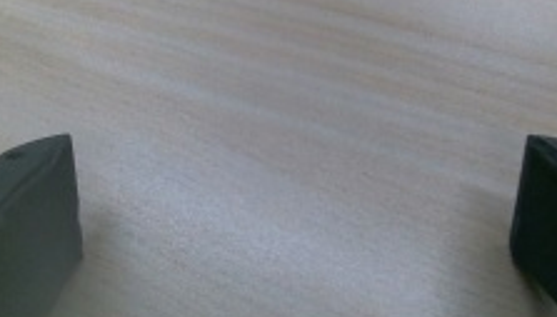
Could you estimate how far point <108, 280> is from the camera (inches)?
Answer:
About 4.0 inches
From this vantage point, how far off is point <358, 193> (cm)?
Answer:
About 11.2 centimetres
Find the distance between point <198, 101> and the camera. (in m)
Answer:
About 0.120 metres
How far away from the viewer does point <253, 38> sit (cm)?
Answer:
About 12.7 centimetres
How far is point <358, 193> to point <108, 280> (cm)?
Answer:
About 5.2 centimetres
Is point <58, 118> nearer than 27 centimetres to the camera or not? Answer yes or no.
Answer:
Yes
